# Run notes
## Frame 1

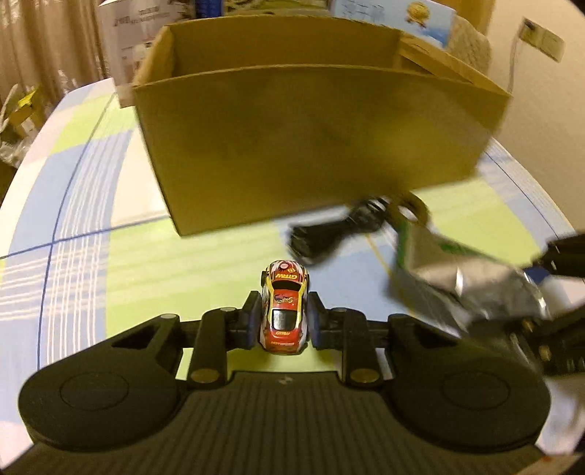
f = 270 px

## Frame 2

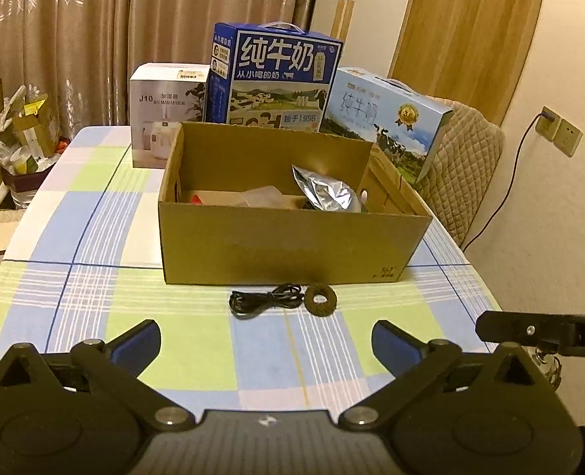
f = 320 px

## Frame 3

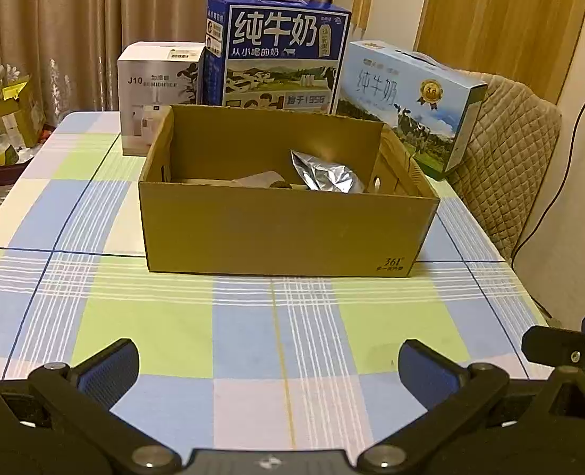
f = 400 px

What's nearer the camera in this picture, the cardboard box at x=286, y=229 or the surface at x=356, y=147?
cardboard box at x=286, y=229
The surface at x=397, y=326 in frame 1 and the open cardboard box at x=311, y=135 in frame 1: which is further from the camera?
open cardboard box at x=311, y=135 in frame 1
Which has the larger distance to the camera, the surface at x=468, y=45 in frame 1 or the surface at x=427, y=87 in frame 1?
surface at x=468, y=45 in frame 1
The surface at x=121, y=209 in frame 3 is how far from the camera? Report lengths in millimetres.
542
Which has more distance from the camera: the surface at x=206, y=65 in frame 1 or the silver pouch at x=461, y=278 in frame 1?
surface at x=206, y=65 in frame 1
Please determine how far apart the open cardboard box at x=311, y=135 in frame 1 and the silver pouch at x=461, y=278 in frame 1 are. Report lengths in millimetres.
130
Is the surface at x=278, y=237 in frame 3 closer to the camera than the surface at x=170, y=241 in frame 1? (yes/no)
no
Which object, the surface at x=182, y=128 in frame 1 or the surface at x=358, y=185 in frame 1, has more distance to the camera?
surface at x=358, y=185 in frame 1
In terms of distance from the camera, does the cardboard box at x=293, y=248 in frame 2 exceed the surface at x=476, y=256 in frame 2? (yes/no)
no
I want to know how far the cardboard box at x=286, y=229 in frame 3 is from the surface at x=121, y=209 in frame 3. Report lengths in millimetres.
266
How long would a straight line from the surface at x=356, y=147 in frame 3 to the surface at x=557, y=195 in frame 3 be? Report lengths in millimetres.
736
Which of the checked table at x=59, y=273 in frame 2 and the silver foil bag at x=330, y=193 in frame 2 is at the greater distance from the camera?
silver foil bag
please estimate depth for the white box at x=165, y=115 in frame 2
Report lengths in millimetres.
504
